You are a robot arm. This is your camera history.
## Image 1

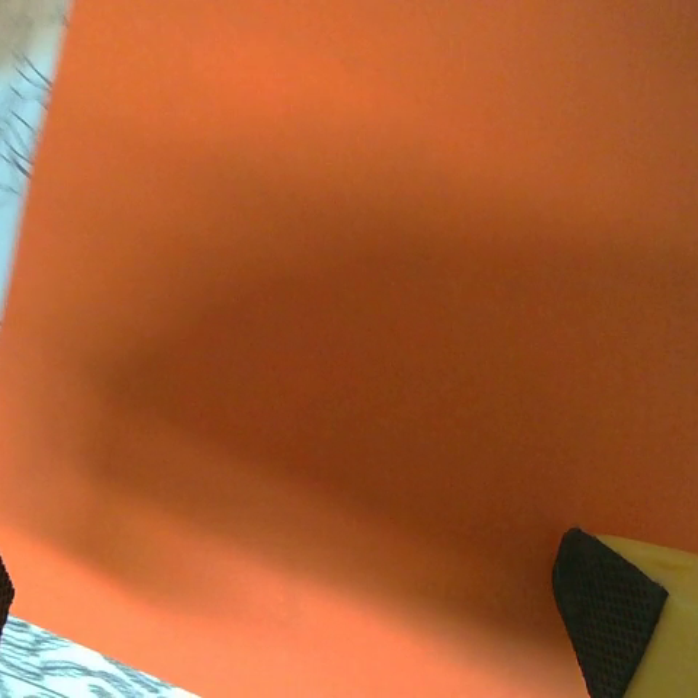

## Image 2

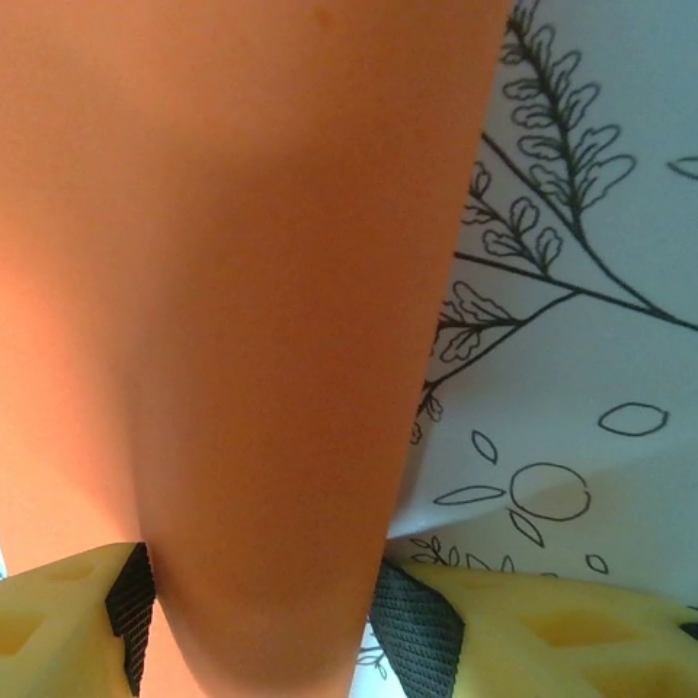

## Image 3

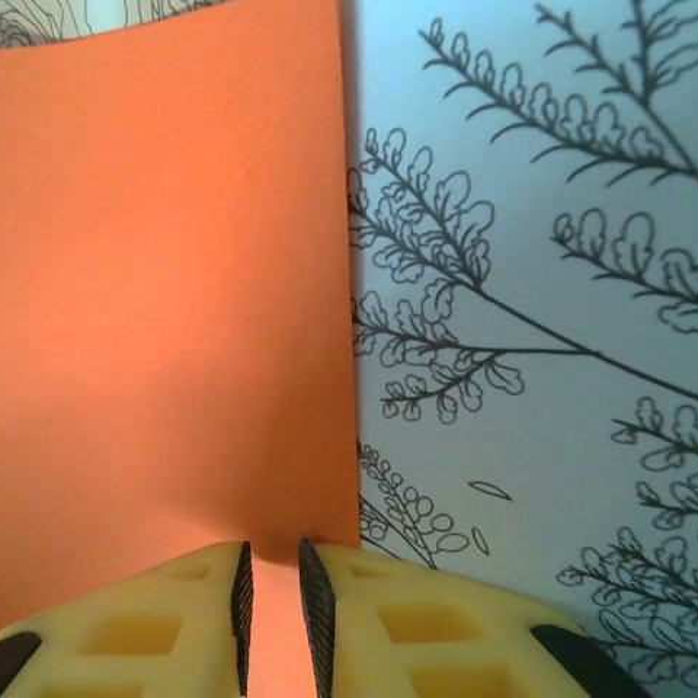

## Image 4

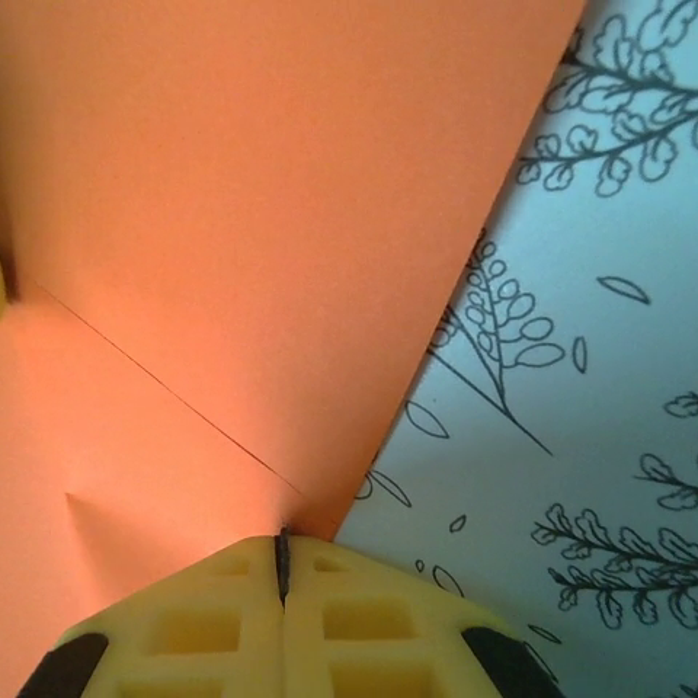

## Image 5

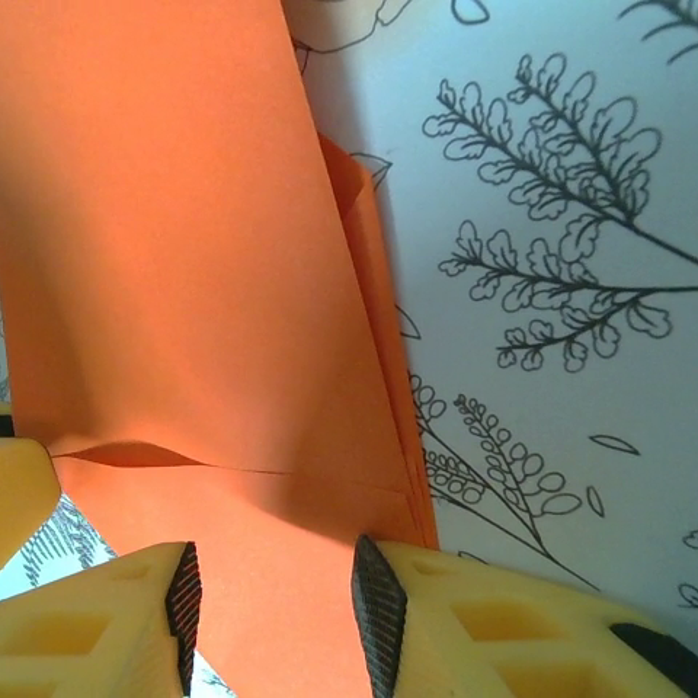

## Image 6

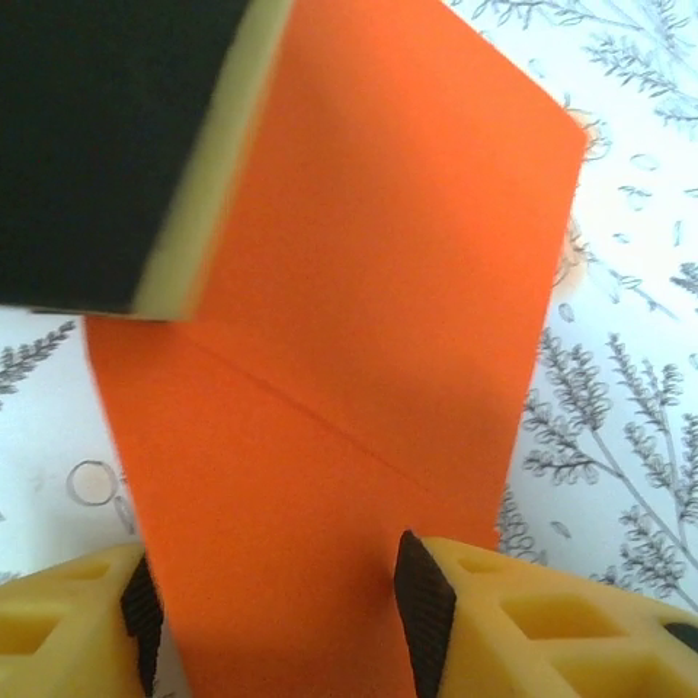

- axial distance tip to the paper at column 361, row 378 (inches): 1.2
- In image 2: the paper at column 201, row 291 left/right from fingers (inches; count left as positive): 0.4
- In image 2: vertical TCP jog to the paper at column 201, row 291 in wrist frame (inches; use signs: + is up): 1.9
